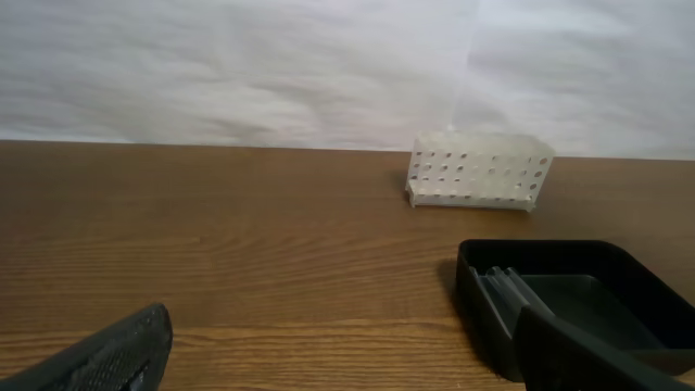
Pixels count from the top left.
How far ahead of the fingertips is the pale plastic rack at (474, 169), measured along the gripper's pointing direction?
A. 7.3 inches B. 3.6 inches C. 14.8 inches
C. 14.8 inches
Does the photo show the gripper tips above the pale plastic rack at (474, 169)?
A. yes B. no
B. no
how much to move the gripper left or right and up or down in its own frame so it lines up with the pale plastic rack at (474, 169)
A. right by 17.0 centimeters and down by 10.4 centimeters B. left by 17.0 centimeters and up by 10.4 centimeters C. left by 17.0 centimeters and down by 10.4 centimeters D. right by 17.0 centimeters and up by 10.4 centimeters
A. right by 17.0 centimeters and down by 10.4 centimeters
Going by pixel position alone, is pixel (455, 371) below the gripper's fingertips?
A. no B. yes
B. yes
